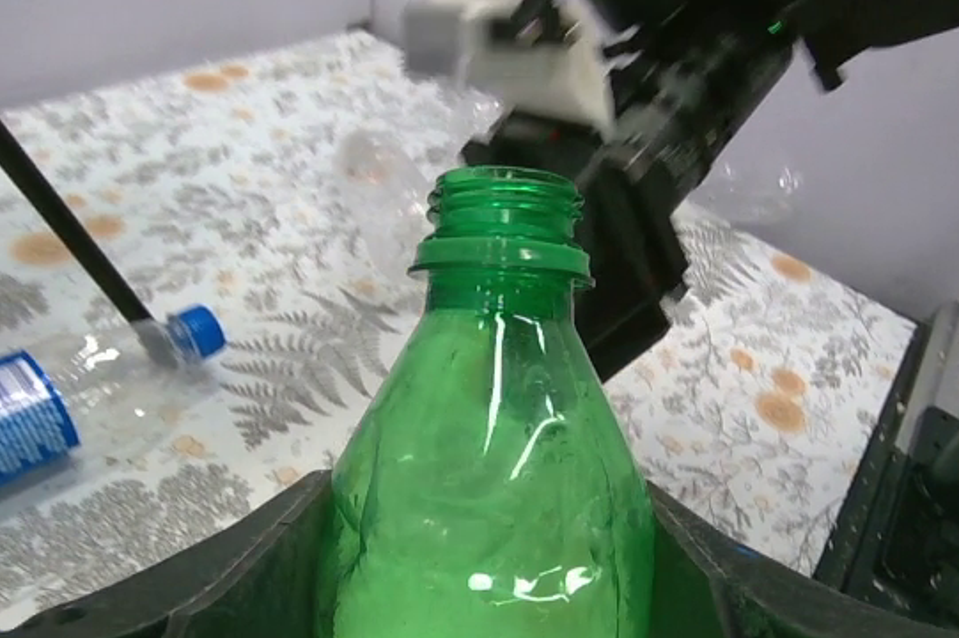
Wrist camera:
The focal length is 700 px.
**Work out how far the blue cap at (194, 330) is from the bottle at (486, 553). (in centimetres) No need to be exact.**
34

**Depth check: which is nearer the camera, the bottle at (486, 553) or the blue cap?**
bottle

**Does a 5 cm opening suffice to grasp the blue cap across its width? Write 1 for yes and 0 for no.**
1

